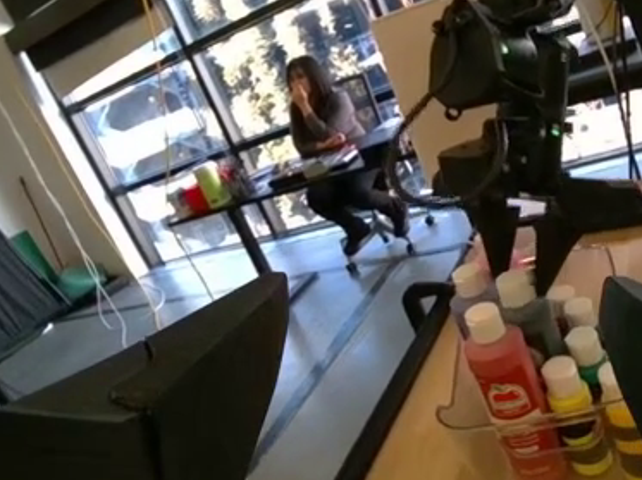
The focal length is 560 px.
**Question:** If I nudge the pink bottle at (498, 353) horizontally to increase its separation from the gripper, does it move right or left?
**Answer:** right

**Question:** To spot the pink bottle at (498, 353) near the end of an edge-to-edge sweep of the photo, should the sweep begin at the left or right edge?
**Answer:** left

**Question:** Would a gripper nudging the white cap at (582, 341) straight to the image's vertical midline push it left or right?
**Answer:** left

